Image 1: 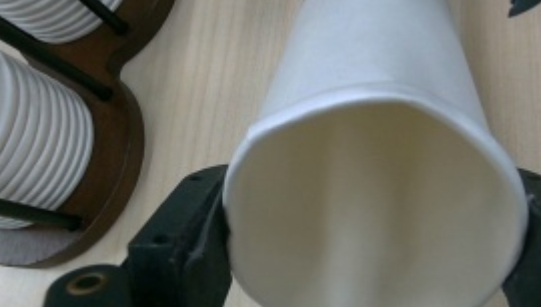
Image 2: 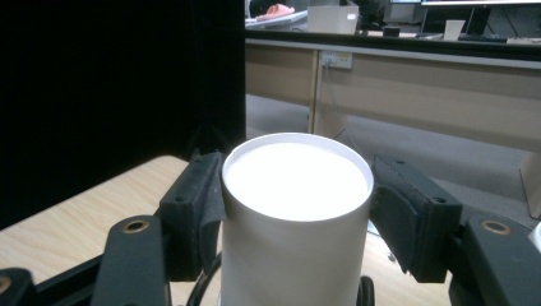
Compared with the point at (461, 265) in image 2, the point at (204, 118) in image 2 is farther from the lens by 130.3 cm.
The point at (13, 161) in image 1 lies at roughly 18.2 cm from the camera.
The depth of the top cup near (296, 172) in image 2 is 9.6 cm.
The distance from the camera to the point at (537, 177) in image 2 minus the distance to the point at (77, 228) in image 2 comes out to 85.9 cm.
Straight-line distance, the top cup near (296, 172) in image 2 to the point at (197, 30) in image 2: 123.6 cm.
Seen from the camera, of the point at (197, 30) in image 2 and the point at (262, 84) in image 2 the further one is the point at (262, 84) in image 2.
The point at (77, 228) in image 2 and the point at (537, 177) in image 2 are 167.2 cm apart.
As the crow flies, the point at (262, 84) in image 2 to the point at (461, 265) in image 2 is 179.0 cm.
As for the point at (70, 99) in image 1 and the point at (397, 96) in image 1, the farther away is the point at (70, 99) in image 1.
